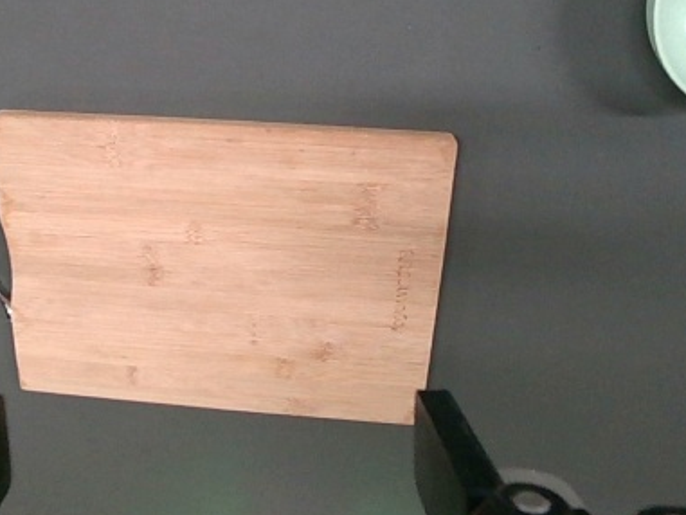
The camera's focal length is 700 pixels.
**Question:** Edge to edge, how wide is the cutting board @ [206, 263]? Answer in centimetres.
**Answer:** 32.7 centimetres

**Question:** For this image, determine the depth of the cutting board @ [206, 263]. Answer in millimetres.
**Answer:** 522 millimetres

